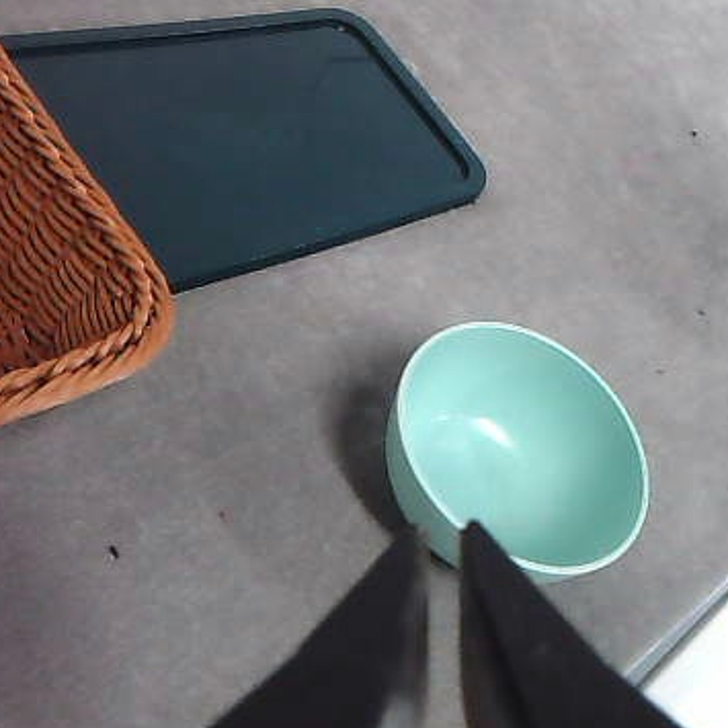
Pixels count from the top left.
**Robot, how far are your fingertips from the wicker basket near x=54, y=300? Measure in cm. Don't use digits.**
Twenty-nine centimetres

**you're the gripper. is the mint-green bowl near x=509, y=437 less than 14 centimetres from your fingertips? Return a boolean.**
False

